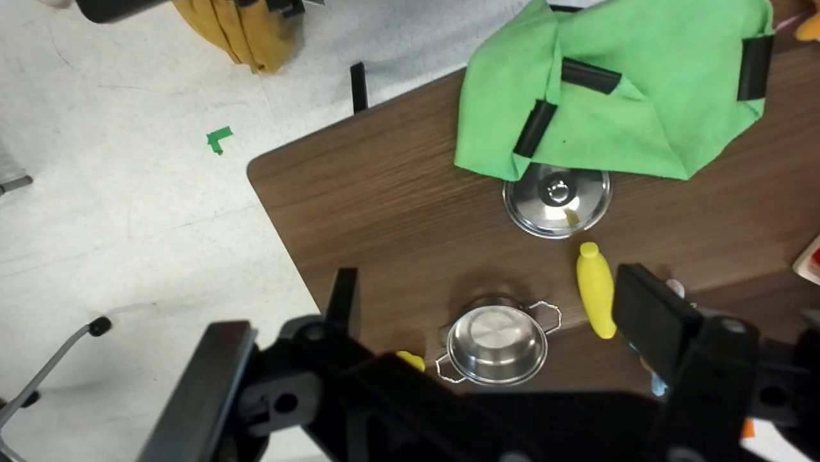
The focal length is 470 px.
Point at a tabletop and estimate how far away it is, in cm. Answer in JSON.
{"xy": [384, 206], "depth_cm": 46.6}
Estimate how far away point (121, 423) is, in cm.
173.0
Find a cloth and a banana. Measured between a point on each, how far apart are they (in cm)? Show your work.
Cloth: at (601, 131), depth ≈ 40.5 cm
Banana: at (596, 292), depth ≈ 44.3 cm
Difference across the image ≈ 14.4 cm
Depth difference = 44.3 − 40.5 = 3.8 cm
Distance = √(difference across the image² + depth difference²) = √(14.4² + 3.8²) = 14.9 cm
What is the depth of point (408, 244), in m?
0.478
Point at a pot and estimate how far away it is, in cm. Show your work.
Pixel: (496, 344)
Edges: (446, 337), (547, 344)
Apparent size = √((547 − 446)² + (344 − 337)²) = 101 px
Real size ≈ 10.4 cm
Distance = focal length × real size / apparent size = 470 × 10.4 / 101 = 48.4 cm
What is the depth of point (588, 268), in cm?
44.0
